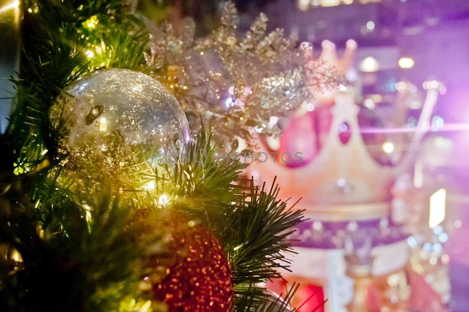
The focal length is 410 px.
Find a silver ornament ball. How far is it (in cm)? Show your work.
Location: (118, 126)
Opposite edges: (50, 123), (188, 129)
Size in pixels = sqrt((188 - 50)^2 + (129 - 123)^2) = 138 px
True size: about 10.0 cm
Depth = focal length * true size / size in pixels = 410 * 10.0 / 138 = 29.7 cm
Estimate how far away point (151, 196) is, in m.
0.286
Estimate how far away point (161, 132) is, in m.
0.303
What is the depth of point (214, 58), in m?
0.414
